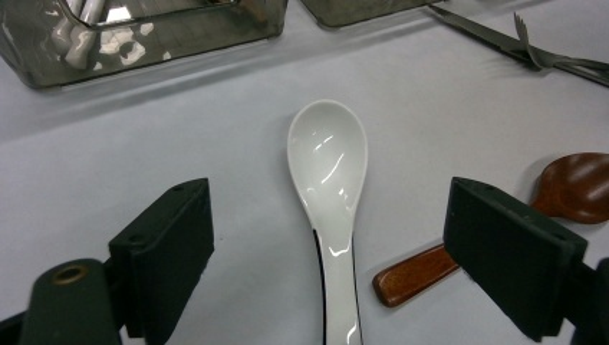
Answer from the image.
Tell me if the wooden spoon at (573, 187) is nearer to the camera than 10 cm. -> no
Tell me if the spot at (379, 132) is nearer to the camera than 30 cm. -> yes
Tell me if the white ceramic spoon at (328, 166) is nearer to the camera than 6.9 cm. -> no
